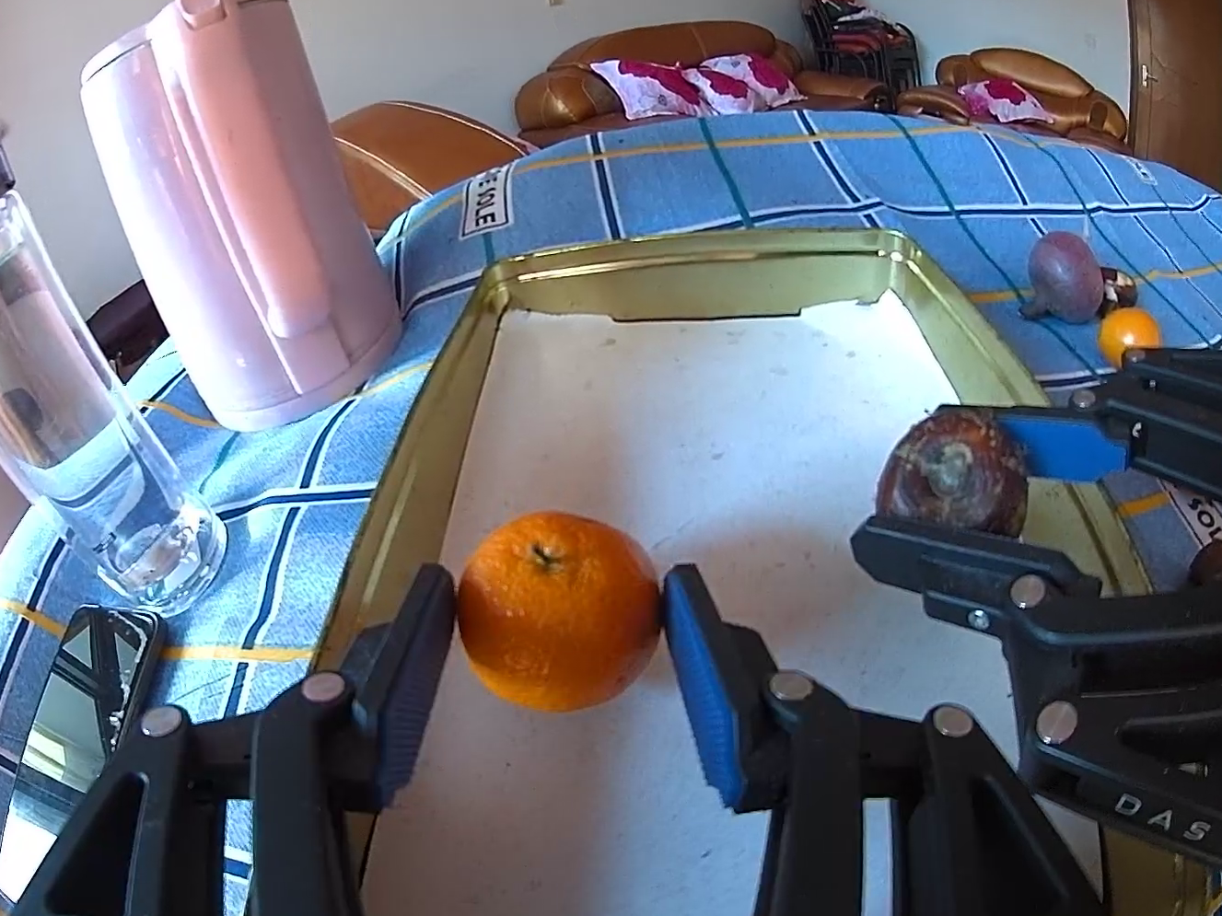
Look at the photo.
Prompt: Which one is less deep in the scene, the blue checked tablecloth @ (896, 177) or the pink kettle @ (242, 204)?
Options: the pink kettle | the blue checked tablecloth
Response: the pink kettle

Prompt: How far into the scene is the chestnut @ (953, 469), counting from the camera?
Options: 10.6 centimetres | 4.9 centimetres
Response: 10.6 centimetres

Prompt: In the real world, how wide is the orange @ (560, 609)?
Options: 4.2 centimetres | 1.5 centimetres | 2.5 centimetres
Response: 4.2 centimetres

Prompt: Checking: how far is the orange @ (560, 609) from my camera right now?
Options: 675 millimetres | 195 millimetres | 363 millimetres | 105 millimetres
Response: 105 millimetres

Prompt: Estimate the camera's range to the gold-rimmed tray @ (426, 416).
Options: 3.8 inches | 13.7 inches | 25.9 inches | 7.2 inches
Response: 7.2 inches

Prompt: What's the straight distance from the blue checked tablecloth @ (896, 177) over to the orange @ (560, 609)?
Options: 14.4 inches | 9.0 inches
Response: 14.4 inches

